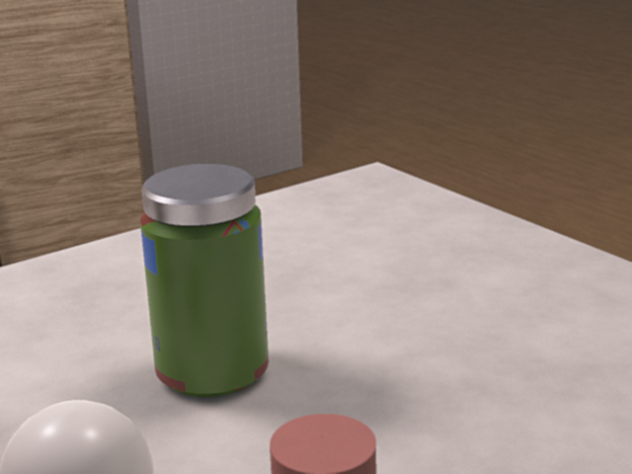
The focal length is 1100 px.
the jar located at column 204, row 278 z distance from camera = 0.57 meters.
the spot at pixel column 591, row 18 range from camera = 4.76 meters.
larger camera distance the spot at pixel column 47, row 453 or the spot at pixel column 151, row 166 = The spot at pixel column 151, row 166.
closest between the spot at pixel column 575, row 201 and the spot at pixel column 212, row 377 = The spot at pixel column 212, row 377.
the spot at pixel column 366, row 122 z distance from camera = 3.45 meters.
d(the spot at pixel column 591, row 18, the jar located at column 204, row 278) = 4.47 meters.
